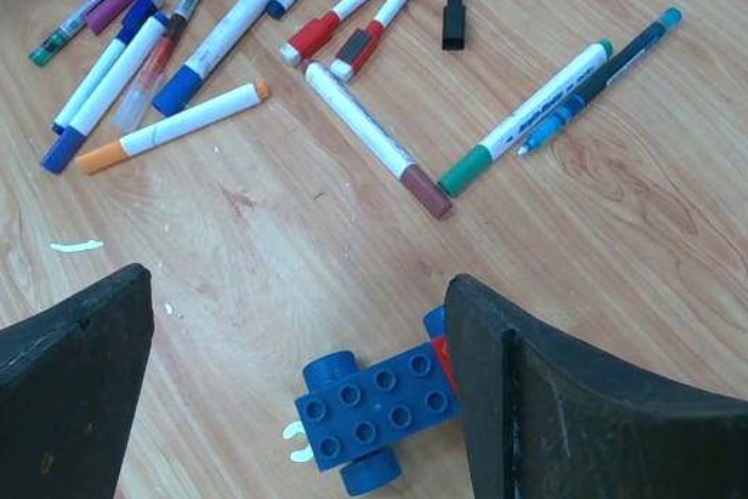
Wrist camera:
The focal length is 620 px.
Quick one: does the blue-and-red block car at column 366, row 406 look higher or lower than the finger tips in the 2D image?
lower
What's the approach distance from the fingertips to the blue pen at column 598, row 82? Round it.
approx. 7 in
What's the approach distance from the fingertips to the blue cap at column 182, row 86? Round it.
approx. 8 in
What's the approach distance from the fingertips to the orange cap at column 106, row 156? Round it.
approx. 7 in
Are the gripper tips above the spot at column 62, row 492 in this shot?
yep
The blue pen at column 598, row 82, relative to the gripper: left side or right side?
right
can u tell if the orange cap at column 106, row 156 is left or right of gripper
left
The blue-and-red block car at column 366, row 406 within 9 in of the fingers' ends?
yep
